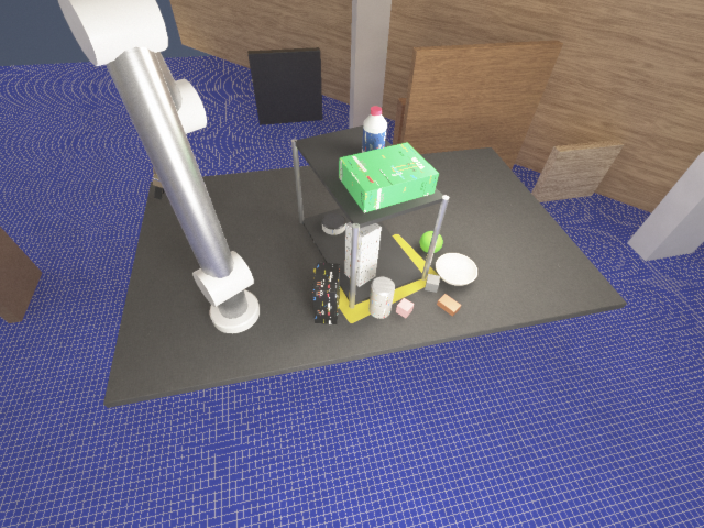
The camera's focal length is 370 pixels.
Give me the range from the camera to the can seen at x=333, y=223.
=> It's about 1.303 meters away.
what is distance of the box seen at x=365, y=252 to the camera
=> 1.062 meters.
Depth ordering question: the spot at pixel x=348, y=231 in front of the spot at pixel x=74, y=387 relative to the camera?
=> Yep.
